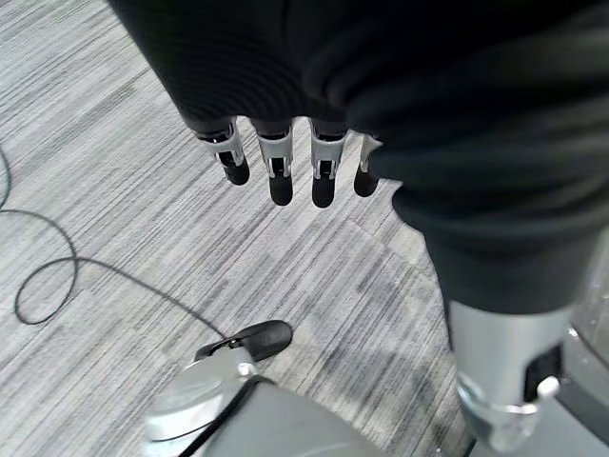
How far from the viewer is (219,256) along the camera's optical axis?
56.2 centimetres

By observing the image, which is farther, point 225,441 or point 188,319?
point 188,319

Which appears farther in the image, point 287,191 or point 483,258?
point 287,191

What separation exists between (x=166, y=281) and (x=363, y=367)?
394 millimetres

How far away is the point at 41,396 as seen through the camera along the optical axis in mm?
471

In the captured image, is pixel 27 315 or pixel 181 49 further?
pixel 27 315

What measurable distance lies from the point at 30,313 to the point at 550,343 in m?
0.687

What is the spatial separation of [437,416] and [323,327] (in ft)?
0.859

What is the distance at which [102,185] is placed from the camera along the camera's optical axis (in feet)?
1.866

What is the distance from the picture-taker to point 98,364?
1.620 feet

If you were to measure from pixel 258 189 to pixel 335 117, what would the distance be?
54.2 centimetres

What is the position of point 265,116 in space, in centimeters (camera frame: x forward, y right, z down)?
(9.1, -1.4, -3.9)

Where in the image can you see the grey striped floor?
(114, 190)

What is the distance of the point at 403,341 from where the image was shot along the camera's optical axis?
0.569m

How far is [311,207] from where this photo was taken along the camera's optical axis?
2.014ft

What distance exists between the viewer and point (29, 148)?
1.873 ft

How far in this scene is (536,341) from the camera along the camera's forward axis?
0.235ft

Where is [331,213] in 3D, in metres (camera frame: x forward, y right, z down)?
(0.617, 0.043, -0.065)
